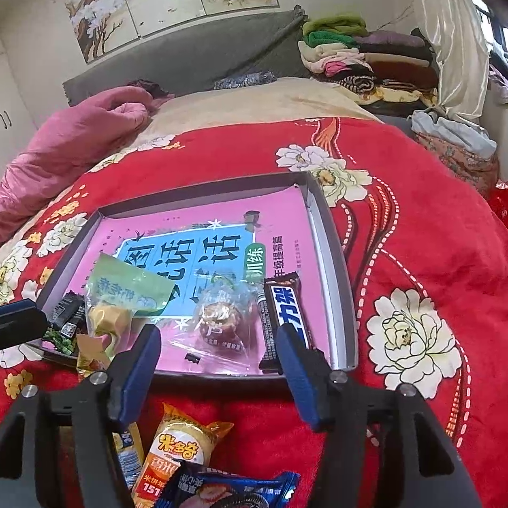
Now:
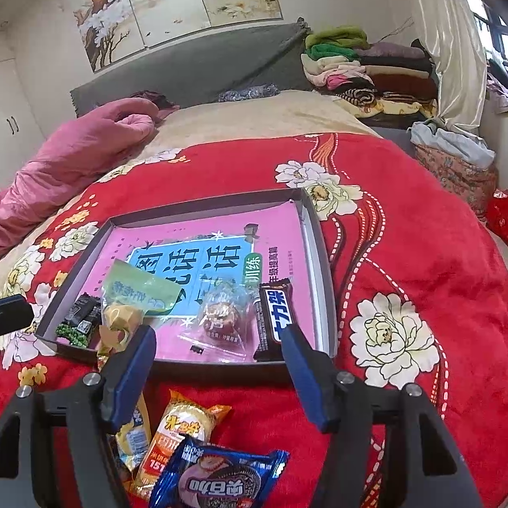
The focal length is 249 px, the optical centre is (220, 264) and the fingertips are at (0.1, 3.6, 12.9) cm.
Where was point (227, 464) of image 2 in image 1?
[230, 492]
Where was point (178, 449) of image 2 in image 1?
[173, 477]
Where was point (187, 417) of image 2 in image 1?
[183, 437]
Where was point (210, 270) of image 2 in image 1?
[206, 263]
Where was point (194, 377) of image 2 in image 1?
[191, 389]
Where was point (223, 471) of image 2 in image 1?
[226, 500]
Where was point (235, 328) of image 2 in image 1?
[237, 333]
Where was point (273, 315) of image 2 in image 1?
[281, 317]
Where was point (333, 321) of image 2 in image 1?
[351, 322]
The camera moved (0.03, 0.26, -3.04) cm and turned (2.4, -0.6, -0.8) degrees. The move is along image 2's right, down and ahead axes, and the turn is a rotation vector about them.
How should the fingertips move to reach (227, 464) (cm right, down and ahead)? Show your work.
In image 1: (230, 492)
Lens distortion: too large to triangulate
Depth by eye ≈ 11.3 cm
Right of the camera ≈ 0.4 cm
Down from the camera ≈ 11.9 cm
Offset = (right, down, depth) - fingertips = (0.4, 11.9, 11.3) - (0.1, 3.6, 12.9) = (0.3, 8.3, -1.6) cm
If I closed now, would that point be between the fingertips? no
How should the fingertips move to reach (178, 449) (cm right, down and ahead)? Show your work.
In image 1: (173, 477)
Lens distortion: too large to triangulate
Depth by eye ≈ 11.7 cm
Right of the camera ≈ -2.5 cm
Down from the camera ≈ 11.1 cm
Offset = (right, down, depth) - fingertips = (-2.5, 11.1, 11.7) - (0.1, 3.6, 12.9) = (-2.6, 7.5, -1.2) cm
If I closed now, would that point be between the fingertips? no
